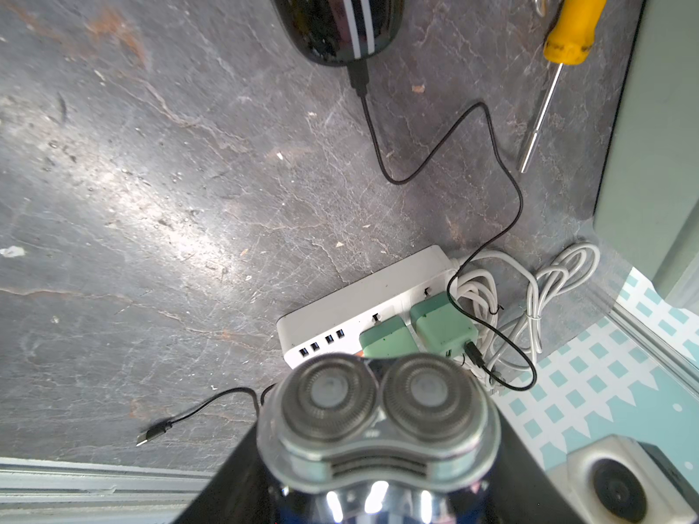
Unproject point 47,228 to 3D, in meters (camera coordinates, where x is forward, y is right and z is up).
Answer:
(0.154, -0.143, 0.015)

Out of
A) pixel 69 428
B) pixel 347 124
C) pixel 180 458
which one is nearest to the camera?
pixel 347 124

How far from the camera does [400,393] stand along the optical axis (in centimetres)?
6.1

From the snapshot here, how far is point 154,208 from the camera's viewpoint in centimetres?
16.4

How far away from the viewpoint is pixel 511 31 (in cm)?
16.5

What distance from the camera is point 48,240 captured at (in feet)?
0.518

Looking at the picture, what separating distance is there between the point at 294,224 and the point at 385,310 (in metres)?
0.102

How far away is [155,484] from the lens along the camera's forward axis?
0.339 meters

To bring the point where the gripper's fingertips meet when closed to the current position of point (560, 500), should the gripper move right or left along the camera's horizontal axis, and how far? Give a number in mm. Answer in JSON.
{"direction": "right", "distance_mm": 26}

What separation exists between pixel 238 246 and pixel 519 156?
9.01 inches

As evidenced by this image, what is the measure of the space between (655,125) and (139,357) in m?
0.420

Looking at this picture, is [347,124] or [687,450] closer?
[347,124]

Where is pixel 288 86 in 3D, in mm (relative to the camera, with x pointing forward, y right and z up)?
(148, -30, 83)

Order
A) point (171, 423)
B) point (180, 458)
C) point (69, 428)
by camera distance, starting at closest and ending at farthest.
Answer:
1. point (69, 428)
2. point (171, 423)
3. point (180, 458)

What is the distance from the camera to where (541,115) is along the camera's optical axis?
0.205 meters

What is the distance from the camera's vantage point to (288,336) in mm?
237

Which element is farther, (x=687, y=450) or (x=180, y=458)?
(x=687, y=450)

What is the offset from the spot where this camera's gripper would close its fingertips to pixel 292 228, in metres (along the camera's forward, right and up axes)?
(0.104, -0.047, 0.070)

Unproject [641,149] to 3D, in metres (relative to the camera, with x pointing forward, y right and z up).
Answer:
(0.225, 0.251, 0.091)

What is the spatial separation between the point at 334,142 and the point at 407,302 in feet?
0.450

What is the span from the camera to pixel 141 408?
25.7 centimetres

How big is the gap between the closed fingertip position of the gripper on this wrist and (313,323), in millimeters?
148

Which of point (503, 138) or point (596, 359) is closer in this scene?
point (503, 138)

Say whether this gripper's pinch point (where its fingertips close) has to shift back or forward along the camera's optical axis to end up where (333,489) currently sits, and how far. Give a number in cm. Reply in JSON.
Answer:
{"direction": "back", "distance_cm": 4.0}

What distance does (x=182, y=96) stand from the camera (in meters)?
0.138

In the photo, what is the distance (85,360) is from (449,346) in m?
0.249

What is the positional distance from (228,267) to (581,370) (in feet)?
2.770
